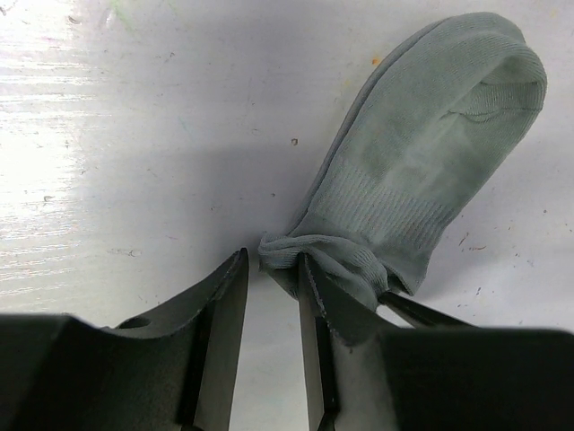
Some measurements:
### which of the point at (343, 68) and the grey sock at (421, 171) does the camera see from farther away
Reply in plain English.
The grey sock at (421, 171) is farther.

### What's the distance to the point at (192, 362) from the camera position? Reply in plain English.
It's roughly 6.5 centimetres from the lens.

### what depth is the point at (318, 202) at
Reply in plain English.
Maybe 14.8 centimetres.

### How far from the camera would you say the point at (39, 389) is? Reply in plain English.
It's roughly 3.1 centimetres from the lens.

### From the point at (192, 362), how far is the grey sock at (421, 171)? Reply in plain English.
Estimated: 13.0 centimetres.

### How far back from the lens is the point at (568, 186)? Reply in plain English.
About 20.7 centimetres.

